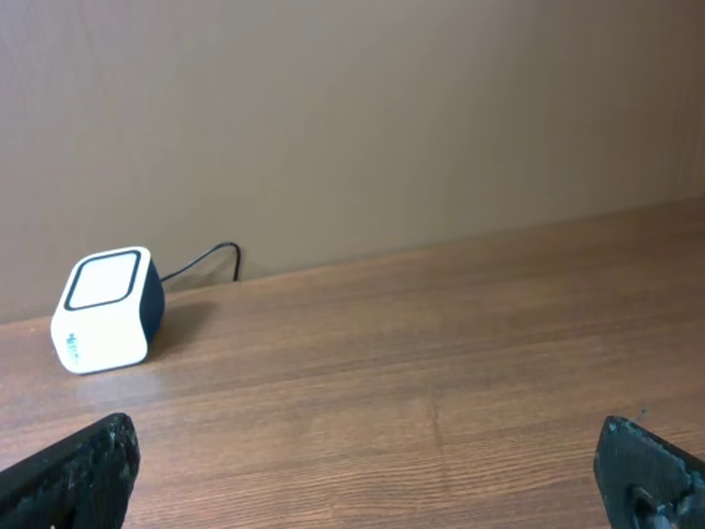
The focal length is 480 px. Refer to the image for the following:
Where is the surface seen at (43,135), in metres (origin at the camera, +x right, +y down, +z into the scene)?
(-0.361, -0.150, 0.564)

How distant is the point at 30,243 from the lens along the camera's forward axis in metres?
0.617

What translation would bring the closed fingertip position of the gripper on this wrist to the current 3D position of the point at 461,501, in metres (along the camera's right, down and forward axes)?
(0.064, 0.110, 0.192)

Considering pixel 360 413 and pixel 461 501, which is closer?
pixel 461 501

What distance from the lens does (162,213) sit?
1.996 ft

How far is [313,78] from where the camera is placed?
21.68 inches

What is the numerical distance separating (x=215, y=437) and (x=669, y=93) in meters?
0.643

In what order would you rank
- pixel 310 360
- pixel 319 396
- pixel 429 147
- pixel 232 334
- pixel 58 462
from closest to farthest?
pixel 58 462 → pixel 319 396 → pixel 310 360 → pixel 232 334 → pixel 429 147

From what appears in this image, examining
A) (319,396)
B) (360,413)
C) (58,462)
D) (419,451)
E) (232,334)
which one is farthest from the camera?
(232,334)

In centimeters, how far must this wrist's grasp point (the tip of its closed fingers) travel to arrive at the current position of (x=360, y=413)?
29.0

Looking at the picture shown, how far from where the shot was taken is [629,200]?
2.067ft

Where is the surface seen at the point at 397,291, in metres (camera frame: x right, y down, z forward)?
(0.052, 0.031, 0.542)

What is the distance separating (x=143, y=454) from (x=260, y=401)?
96 millimetres

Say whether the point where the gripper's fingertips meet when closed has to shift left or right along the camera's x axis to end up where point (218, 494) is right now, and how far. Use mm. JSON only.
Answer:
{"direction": "left", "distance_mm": 94}

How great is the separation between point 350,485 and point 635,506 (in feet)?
0.853

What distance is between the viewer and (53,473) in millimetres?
73

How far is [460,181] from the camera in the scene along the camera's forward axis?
1.998ft

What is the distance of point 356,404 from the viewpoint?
0.382 meters

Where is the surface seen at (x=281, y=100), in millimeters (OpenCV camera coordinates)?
(-83, -192, 559)

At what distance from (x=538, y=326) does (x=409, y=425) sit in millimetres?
166

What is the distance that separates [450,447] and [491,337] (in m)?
0.136

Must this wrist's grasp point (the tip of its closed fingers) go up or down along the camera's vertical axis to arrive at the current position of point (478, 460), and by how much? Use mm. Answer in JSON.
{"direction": "down", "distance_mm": 95}

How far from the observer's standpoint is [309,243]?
63.4 cm

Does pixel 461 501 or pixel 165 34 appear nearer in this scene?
pixel 461 501

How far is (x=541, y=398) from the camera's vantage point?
353 mm

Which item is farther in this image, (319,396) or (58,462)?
(319,396)

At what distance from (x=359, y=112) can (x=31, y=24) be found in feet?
1.192
